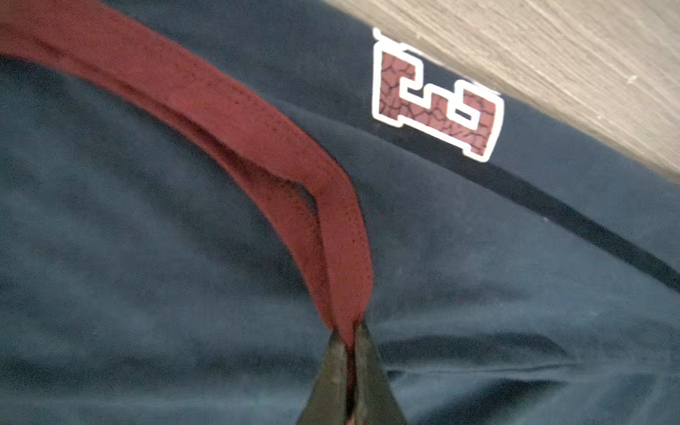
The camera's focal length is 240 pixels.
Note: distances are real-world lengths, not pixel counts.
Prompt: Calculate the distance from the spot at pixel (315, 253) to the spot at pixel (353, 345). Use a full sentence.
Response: The distance separating the spot at pixel (315, 253) and the spot at pixel (353, 345) is roughly 39 millimetres.

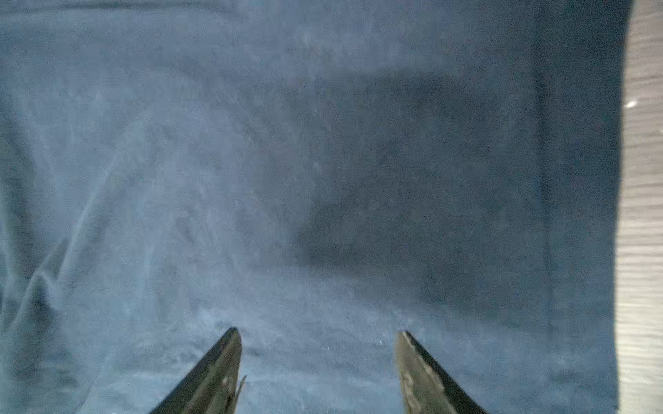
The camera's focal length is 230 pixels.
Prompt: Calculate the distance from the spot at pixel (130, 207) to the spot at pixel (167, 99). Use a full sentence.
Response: The distance separating the spot at pixel (130, 207) and the spot at pixel (167, 99) is roughly 72 millimetres.

